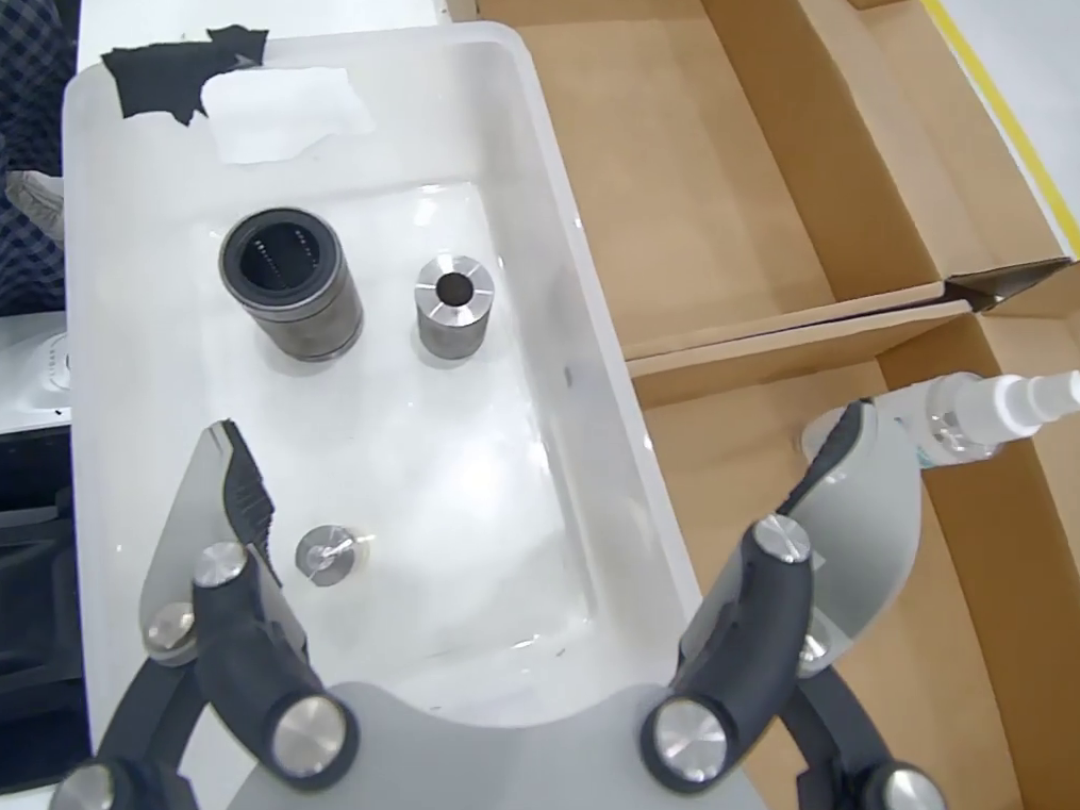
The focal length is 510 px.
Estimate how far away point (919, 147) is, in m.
0.35
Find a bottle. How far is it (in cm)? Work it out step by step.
Location: (959, 418)
Endpoints: (978, 375), (998, 450)
Span in the image = √((998 − 978)² + (450 − 375)²) = 78 px
Physical span ≈ 3.3 cm
Distance = focal length × physical span / span in the image = 510 × 3.3 / 78 = 21.6 cm
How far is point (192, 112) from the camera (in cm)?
22.7
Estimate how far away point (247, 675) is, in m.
0.07
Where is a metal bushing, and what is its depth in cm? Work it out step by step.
Location: (282, 266)
Endpoints: (244, 219), (354, 342)
Span in the image = √((354 − 244)² + (342 − 219)²) = 165 px
Physical span ≈ 7.7 cm
Distance = focal length × physical span / span in the image = 510 × 7.7 / 165 = 23.8 cm
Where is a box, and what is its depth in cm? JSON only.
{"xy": [812, 222], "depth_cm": 33.9}
